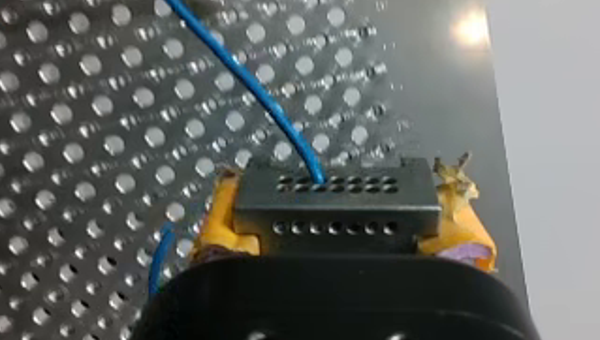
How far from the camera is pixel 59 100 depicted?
288mm

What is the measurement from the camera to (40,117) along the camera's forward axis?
28.9 centimetres

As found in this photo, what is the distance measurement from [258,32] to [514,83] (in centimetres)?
15.3

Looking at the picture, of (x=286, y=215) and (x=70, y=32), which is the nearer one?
(x=286, y=215)

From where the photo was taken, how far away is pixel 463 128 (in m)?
0.315

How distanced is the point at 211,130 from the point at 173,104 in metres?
0.022

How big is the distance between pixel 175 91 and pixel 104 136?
42 mm

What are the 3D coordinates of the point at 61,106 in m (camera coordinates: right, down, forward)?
(-0.117, -0.031, 0.288)

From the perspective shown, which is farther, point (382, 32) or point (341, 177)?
point (382, 32)

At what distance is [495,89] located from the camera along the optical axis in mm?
311

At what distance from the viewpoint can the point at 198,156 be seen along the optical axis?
0.293 metres

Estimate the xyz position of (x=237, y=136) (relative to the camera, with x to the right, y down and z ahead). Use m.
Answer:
(-0.032, -0.017, 0.292)

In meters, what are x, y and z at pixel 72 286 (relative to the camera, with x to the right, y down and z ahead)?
(-0.118, 0.061, 0.304)

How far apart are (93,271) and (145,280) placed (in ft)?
0.088

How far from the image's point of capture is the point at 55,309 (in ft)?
1.006

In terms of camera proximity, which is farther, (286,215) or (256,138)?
(256,138)

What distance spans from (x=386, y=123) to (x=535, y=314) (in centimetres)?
15.9

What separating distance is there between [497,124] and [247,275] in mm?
261

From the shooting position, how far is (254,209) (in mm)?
120

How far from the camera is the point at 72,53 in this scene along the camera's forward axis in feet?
0.932

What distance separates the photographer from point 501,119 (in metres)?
0.329
